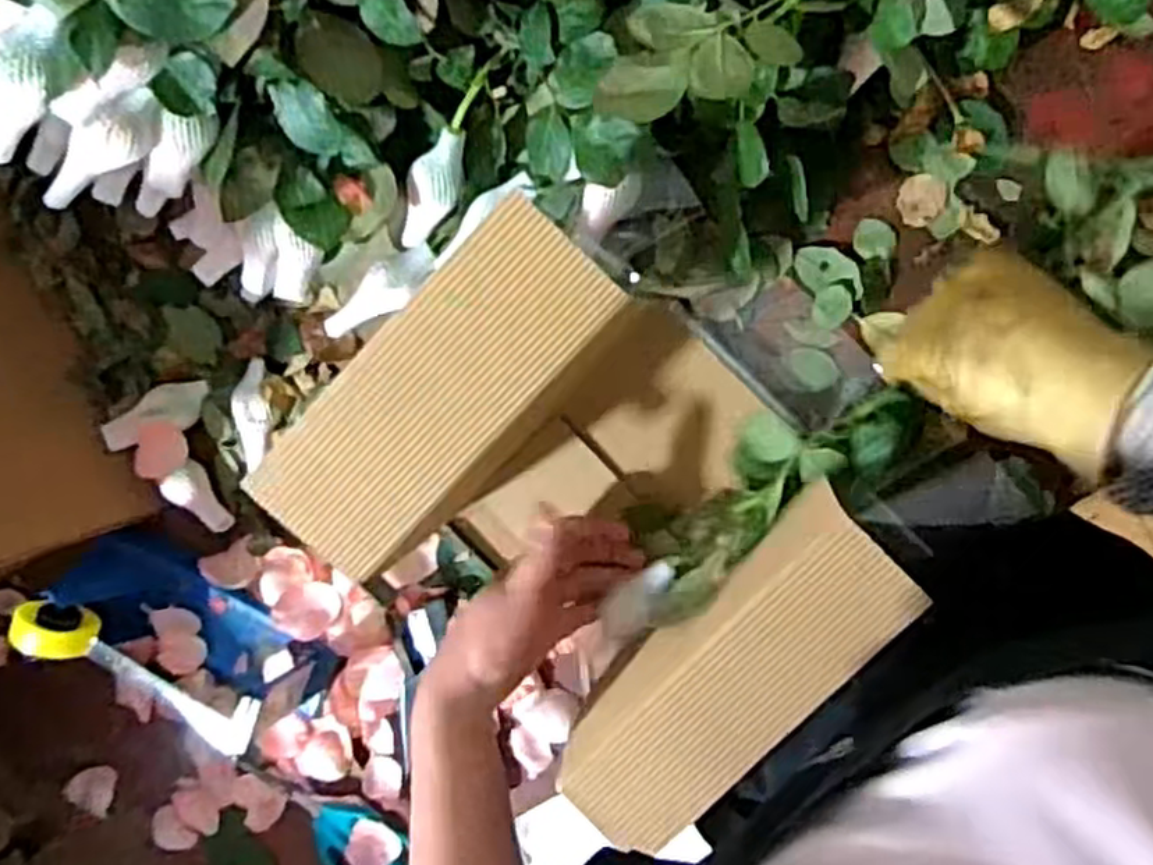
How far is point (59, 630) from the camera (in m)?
0.607
